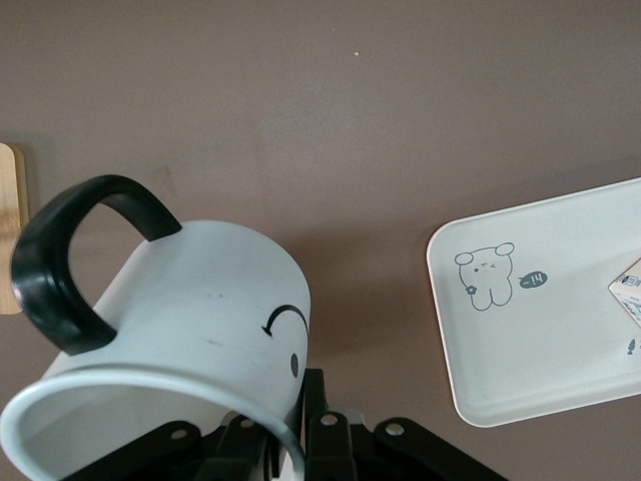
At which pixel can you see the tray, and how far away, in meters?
(541, 331), 0.392 meters

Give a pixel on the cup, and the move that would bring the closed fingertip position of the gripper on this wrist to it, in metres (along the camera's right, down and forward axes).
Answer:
(200, 301), offset (-0.027, -0.045, -0.045)

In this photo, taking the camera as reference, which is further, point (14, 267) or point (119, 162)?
point (119, 162)

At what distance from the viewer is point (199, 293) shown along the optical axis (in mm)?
122

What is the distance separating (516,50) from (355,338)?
1.015ft

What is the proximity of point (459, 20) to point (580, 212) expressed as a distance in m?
0.215

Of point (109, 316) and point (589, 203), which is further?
point (589, 203)

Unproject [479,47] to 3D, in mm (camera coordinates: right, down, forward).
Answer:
(141, -179, 350)

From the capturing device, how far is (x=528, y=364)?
1.302ft

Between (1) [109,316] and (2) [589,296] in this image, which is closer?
(1) [109,316]

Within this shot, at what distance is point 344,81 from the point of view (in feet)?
1.155

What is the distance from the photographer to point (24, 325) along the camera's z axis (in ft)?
1.248

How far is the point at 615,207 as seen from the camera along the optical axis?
1.225 ft

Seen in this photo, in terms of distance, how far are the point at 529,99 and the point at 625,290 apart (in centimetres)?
20.3

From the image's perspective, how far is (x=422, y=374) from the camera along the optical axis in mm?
397

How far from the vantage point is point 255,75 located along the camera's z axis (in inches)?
13.75

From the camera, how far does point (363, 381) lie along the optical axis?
39.7cm

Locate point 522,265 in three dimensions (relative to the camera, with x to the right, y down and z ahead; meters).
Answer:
(0.196, 0.020, 0.380)

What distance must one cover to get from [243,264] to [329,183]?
23.8 cm
